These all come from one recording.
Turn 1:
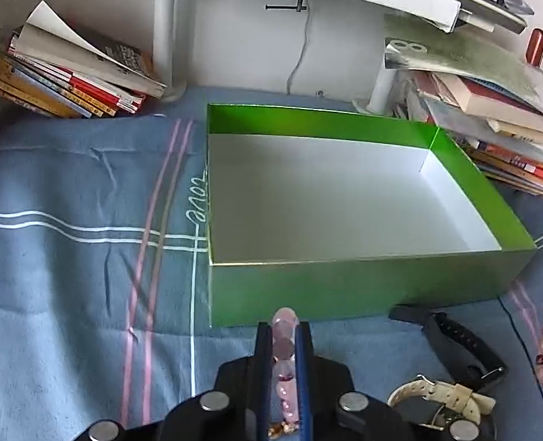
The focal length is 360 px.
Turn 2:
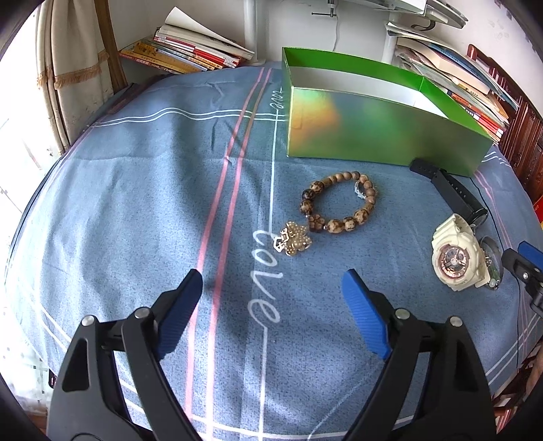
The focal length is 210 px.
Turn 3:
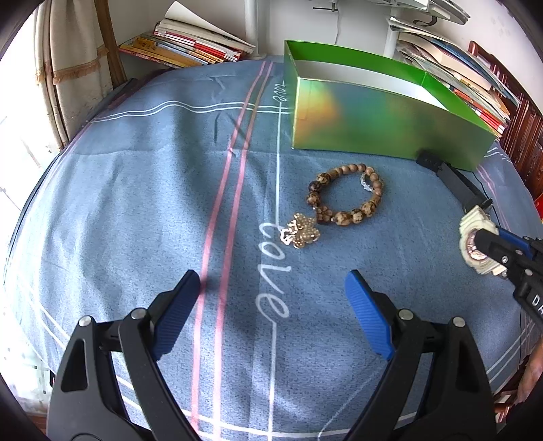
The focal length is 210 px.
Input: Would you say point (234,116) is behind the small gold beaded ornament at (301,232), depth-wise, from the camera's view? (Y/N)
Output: Y
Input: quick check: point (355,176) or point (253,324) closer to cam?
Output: point (253,324)
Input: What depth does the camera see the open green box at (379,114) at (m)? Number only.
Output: 0.147
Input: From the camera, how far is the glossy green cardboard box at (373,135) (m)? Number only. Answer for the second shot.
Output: 0.164
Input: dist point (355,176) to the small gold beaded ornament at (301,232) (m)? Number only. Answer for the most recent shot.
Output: 0.082
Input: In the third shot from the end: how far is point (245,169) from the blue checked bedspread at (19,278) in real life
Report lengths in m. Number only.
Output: 0.250
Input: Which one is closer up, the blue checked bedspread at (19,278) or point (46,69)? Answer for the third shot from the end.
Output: blue checked bedspread at (19,278)
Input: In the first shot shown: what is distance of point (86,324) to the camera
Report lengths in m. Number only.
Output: 0.227
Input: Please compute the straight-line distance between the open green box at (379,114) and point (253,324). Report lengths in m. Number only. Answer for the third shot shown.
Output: 0.186
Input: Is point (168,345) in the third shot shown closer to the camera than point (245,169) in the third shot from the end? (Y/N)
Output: Y
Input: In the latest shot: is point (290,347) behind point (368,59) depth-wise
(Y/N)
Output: N
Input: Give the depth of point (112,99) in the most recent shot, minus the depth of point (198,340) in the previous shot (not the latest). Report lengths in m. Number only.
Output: 0.196
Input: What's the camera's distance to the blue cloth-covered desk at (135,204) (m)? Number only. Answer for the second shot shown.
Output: 0.165
